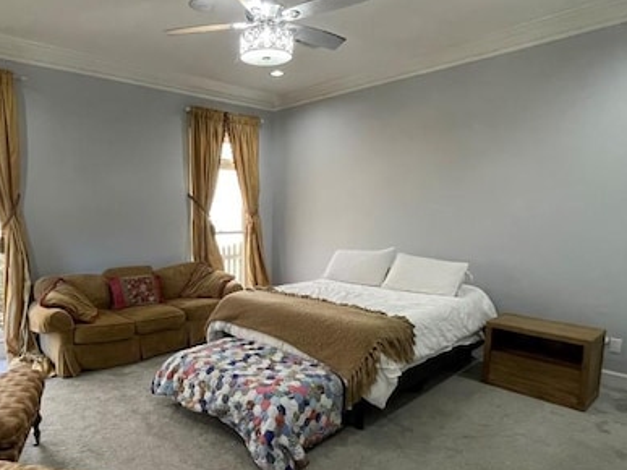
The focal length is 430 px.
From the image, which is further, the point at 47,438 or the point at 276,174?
the point at 276,174

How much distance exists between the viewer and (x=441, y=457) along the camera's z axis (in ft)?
8.32

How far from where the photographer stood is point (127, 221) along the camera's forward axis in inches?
178

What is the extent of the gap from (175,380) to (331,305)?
1.34m

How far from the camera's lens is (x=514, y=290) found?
4.25 m

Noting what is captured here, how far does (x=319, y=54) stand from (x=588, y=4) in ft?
6.91

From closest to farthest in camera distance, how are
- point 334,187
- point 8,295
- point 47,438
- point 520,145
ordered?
point 47,438, point 8,295, point 520,145, point 334,187

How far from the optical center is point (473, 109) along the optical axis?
176 inches

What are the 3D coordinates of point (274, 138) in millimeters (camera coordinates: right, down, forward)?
(-595, -1325, 6130)

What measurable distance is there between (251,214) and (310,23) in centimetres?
256

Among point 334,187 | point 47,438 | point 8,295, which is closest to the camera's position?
point 47,438

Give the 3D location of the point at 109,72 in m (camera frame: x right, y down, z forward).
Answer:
(-2.13, -1.68, 4.31)

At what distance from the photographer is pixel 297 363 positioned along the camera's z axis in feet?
9.26

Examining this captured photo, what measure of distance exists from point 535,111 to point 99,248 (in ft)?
14.1

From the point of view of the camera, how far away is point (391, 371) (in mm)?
2821

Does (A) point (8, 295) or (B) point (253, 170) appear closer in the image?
(A) point (8, 295)

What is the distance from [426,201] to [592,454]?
8.74ft

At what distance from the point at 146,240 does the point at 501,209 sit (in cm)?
362

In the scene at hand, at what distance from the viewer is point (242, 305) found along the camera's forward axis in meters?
3.45

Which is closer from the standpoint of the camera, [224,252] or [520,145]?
[520,145]

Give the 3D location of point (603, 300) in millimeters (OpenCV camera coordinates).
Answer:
(2252, 548, 3832)

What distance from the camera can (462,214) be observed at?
4548mm

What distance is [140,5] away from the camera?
10.5ft
